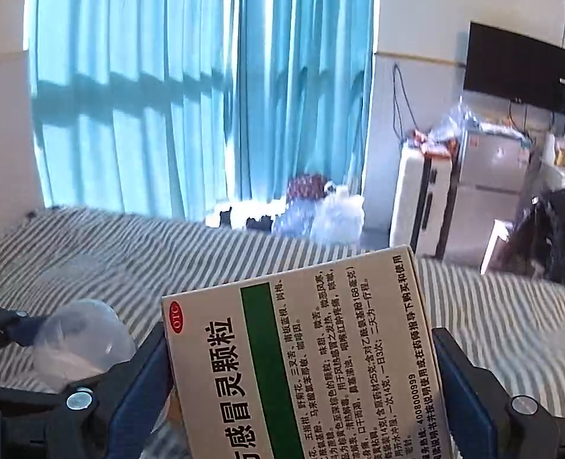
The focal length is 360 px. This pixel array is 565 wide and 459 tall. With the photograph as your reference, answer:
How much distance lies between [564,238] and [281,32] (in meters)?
2.017

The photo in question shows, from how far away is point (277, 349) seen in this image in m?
0.096

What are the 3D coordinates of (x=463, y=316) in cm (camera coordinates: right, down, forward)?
(33.3, 16.1, 60.2)

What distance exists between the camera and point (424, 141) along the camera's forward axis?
1.915 metres

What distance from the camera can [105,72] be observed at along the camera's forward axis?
3.929ft

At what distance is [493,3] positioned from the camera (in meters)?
1.605

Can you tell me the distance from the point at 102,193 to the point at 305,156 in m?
1.503

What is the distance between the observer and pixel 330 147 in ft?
7.907

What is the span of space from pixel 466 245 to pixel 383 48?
128.5 centimetres

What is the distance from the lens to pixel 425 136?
6.392 ft

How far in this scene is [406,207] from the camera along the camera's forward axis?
1902 mm

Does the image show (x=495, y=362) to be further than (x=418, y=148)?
No

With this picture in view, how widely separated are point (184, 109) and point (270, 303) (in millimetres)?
1888

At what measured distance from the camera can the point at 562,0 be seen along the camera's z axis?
1420 mm

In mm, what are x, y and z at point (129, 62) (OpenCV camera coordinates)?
(-643, -692, 1307)

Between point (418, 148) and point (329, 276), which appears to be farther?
point (418, 148)

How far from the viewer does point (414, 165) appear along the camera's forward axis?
5.910ft

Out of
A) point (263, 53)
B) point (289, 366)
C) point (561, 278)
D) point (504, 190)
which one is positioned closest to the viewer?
point (289, 366)

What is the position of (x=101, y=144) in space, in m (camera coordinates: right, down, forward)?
(-0.709, -0.330, 1.265)

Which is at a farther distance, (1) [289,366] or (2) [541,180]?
(2) [541,180]

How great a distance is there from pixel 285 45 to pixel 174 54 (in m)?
0.869

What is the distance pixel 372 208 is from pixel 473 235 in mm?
703

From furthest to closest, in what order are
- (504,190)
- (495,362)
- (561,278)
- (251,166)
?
(251,166) > (504,190) > (561,278) > (495,362)
